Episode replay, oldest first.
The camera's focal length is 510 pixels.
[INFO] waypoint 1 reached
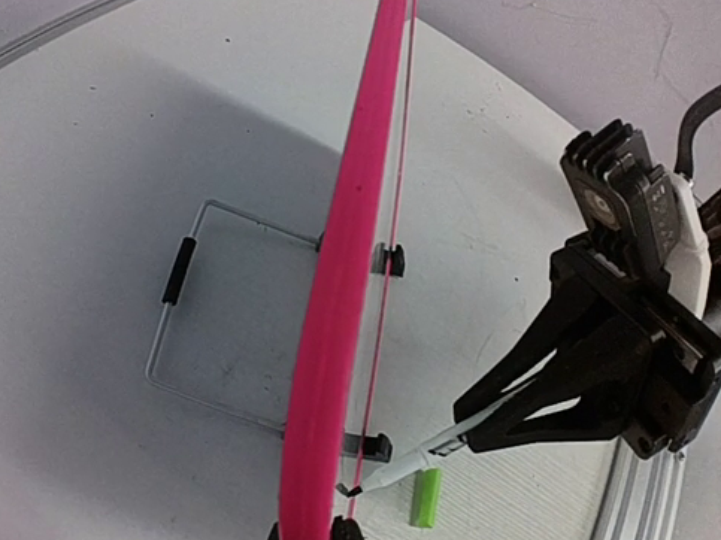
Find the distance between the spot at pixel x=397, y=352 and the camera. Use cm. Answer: 38.8
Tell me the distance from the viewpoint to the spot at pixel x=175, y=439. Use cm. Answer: 29.6
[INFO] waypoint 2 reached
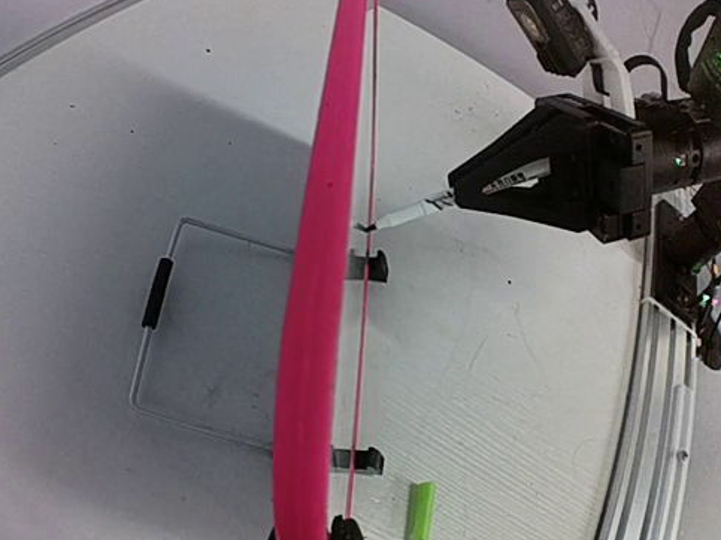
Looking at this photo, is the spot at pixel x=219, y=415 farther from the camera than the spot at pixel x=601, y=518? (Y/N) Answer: N
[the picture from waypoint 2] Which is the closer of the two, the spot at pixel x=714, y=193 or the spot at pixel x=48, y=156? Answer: spot at pixel x=48, y=156
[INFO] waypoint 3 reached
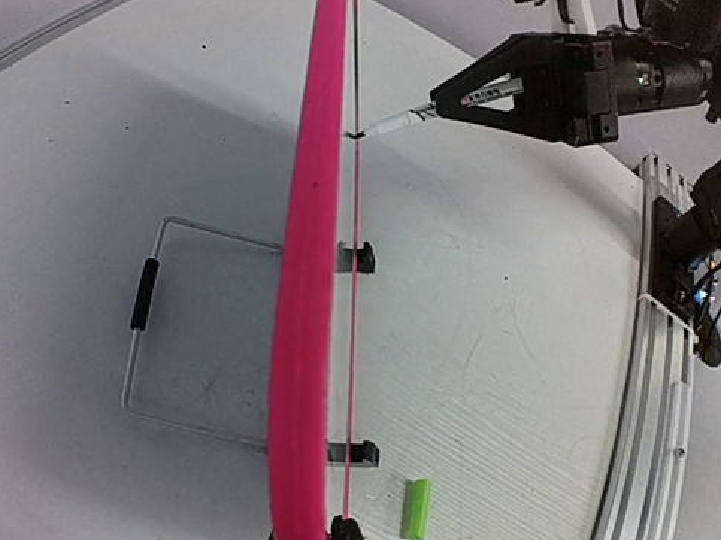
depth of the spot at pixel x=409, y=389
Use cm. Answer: 37.2
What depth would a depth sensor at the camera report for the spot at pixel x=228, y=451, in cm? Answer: 30.5
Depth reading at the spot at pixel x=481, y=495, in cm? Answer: 34.5
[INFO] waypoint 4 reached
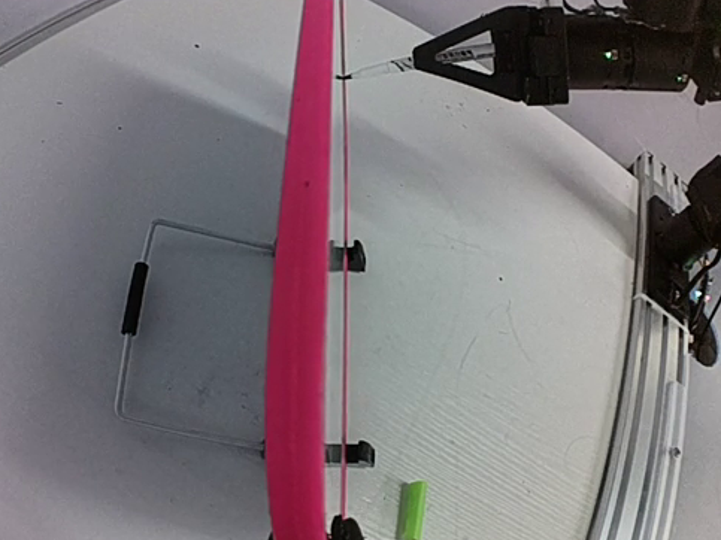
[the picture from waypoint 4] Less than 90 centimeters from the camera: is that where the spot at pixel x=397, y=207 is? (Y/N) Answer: Y
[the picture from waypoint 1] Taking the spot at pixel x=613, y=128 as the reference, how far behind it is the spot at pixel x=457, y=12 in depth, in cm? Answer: 54.7
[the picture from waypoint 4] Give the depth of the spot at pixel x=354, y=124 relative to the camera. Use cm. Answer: 50.8
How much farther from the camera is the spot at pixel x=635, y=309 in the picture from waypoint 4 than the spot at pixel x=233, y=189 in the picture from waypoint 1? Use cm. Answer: 9.8
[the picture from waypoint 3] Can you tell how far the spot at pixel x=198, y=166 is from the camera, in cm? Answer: 41.6
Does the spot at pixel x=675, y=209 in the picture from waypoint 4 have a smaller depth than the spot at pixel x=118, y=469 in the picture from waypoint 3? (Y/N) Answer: N
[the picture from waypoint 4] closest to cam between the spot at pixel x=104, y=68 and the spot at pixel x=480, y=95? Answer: spot at pixel x=104, y=68
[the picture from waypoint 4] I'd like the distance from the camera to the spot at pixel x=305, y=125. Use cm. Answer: 6.8
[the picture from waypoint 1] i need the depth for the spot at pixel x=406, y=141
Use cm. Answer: 52.8
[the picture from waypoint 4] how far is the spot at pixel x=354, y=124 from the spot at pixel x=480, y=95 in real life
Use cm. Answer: 21.6
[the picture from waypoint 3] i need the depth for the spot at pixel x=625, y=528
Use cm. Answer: 35.8
